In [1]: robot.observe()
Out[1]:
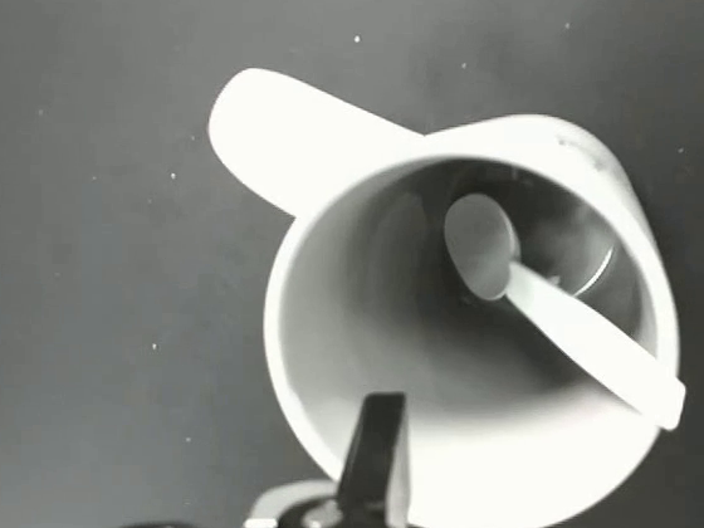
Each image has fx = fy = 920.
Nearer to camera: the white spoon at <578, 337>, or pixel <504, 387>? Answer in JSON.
{"value": "white spoon at <578, 337>"}
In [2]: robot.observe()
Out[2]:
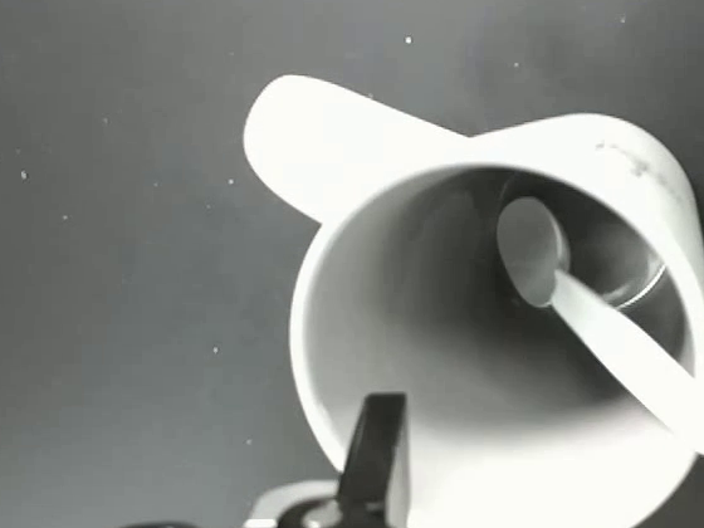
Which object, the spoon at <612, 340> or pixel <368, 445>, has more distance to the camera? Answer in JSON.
{"value": "spoon at <612, 340>"}
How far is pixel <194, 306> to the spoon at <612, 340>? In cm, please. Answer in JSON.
{"value_cm": 19.8}
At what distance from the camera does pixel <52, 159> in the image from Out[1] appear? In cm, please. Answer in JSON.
{"value_cm": 35.0}
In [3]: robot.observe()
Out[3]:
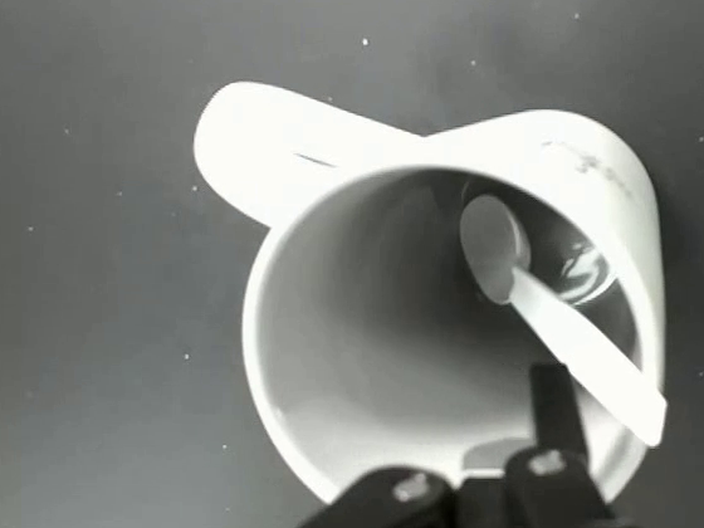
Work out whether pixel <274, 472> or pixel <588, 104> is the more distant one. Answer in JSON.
{"value": "pixel <274, 472>"}
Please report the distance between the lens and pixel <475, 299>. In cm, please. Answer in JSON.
{"value_cm": 29.7}
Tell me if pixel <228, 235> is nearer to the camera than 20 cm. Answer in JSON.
{"value": false}
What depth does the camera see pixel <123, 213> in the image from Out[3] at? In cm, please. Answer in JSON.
{"value_cm": 35.2}
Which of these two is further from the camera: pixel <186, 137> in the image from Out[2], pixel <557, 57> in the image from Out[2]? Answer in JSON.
{"value": "pixel <186, 137> in the image from Out[2]"}
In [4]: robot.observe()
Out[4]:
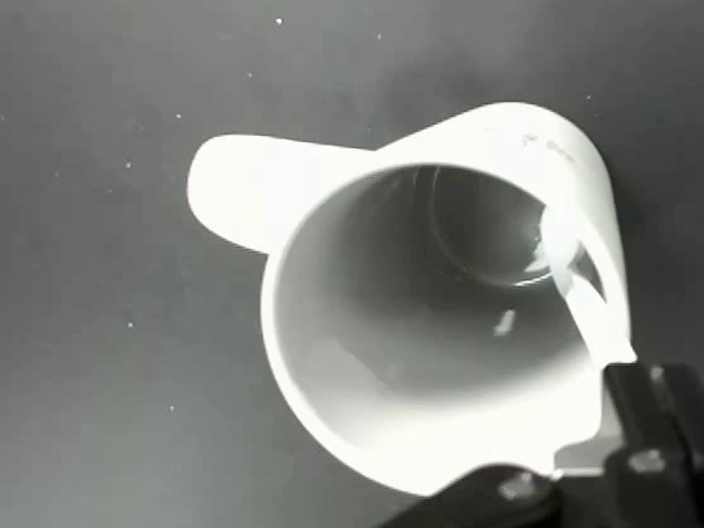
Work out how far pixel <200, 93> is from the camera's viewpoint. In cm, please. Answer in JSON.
{"value_cm": 34.9}
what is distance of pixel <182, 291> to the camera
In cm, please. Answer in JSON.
{"value_cm": 37.7}
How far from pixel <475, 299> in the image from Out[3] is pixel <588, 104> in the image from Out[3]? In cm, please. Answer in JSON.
{"value_cm": 7.1}
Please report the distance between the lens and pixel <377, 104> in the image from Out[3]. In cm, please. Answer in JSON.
{"value_cm": 30.6}
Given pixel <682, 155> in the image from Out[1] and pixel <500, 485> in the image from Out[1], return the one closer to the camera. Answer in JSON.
{"value": "pixel <500, 485> in the image from Out[1]"}
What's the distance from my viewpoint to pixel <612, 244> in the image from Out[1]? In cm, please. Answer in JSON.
{"value_cm": 29.0}
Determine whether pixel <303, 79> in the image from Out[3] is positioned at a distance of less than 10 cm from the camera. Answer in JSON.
{"value": false}
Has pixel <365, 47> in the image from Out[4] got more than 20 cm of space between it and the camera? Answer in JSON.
{"value": true}
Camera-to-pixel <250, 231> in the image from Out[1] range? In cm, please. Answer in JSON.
{"value_cm": 33.5}
